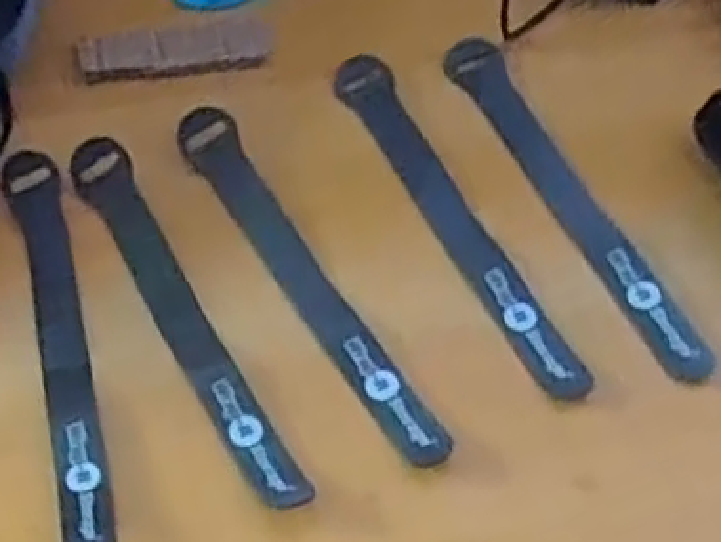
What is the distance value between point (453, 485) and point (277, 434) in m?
0.071

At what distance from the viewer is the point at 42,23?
59.2 cm

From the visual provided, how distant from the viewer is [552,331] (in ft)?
1.562

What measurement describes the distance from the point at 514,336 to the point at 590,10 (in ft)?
0.732

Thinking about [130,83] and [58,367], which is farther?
[130,83]

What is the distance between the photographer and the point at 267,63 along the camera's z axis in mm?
572

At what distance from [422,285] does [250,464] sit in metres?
0.112

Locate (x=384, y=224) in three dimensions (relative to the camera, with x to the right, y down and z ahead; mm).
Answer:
(10, -20, 507)

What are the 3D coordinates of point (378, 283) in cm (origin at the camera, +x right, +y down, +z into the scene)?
(0.7, 0.5, 48.5)

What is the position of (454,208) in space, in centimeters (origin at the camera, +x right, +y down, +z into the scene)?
(4.1, -2.7, 51.3)

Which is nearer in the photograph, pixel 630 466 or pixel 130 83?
pixel 630 466

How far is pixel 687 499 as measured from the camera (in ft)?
1.430

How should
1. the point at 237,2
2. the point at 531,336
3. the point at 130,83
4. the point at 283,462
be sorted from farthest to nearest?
the point at 237,2 > the point at 130,83 > the point at 531,336 > the point at 283,462

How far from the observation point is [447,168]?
1.755 feet

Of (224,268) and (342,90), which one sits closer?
(224,268)

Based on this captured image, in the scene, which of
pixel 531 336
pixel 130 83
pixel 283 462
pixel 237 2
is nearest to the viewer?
pixel 283 462

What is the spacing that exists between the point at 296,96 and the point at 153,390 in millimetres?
174

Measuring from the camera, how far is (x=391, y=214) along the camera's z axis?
51.2cm

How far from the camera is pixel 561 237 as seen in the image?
0.507 m

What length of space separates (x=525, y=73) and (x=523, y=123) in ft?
0.198

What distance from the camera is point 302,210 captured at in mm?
510

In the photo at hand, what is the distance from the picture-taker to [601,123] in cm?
57.0

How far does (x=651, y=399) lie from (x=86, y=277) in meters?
0.240
